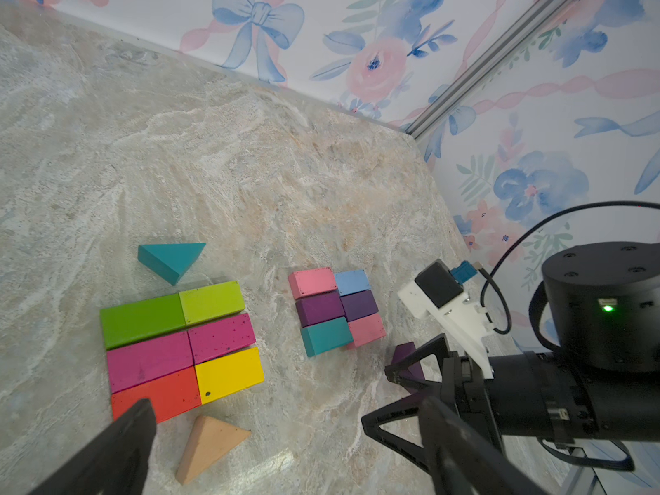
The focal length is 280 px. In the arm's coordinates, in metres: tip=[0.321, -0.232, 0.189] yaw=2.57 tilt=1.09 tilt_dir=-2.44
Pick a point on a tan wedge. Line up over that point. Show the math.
Tan wedge: at (210, 445)
Spot straight below the gripper: (183, 421)
Gap right in the image: about 0.017 m
Gap up in the image: about -0.015 m
Image right, in the arm's axes = (cos(yaw), sin(yaw)) = (cos(2.57), sin(2.57)) = (-0.841, 0.541)
Image up, in the arm's axes = (-sin(yaw), cos(yaw)) = (-0.541, -0.841)
Move = gap right * image right + gap up * image up = 0.017 * (-0.841, 0.541) + (-0.015) * (-0.541, -0.841) = (-0.006, 0.022) m
New position = tip + move = (0.321, -0.232) + (-0.006, 0.022) = (0.315, -0.210) m
Length of the move = sqrt((-0.006)^2 + 0.022^2) = 0.023 m
Lined up already (within 0.02 m)? 0.023 >= 0.02, so no
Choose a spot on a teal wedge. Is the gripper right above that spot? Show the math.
Teal wedge: at (173, 260)
Spot straight below the gripper: (183, 421)
Gap right in the image: about -0.036 m
Gap up in the image: about 0.116 m
Image right, in the arm's axes = (cos(yaw), sin(yaw)) = (cos(2.57), sin(2.57)) = (-0.841, 0.541)
Image up, in the arm's axes = (-sin(yaw), cos(yaw)) = (-0.541, -0.841)
Move = gap right * image right + gap up * image up = -0.036 * (-0.841, 0.541) + 0.116 * (-0.541, -0.841) = (-0.032, -0.117) m
New position = tip + move = (0.321, -0.232) + (-0.032, -0.117) = (0.289, -0.349) m
Length of the move = sqrt((-0.032)^2 + (-0.117)^2) = 0.121 m
Lined up (within 0.02 m)? 0.121 >= 0.02, so no
